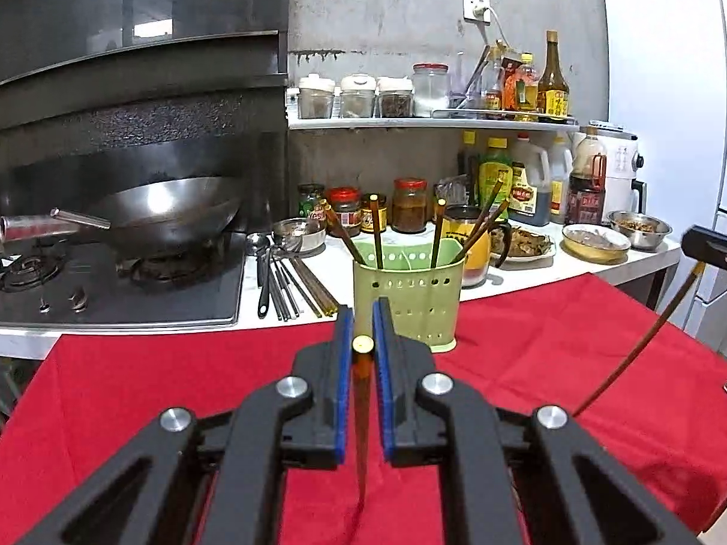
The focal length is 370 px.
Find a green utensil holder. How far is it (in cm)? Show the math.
Pixel: (424, 297)
Opposite edges: (354, 295), (459, 295)
Apparent span = 459 - 354 = 105 px
True span ≈ 13.0 cm
Depth = focal length * true span / apparent span = 370 * 13.0 / 105 = 45.8 cm
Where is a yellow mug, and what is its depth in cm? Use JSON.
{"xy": [460, 218], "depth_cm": 61.3}
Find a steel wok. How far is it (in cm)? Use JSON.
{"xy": [141, 231], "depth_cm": 51.3}
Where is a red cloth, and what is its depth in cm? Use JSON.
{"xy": [540, 345], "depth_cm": 45.6}
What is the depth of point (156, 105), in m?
0.759
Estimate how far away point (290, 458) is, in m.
0.063
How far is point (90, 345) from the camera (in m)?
0.429
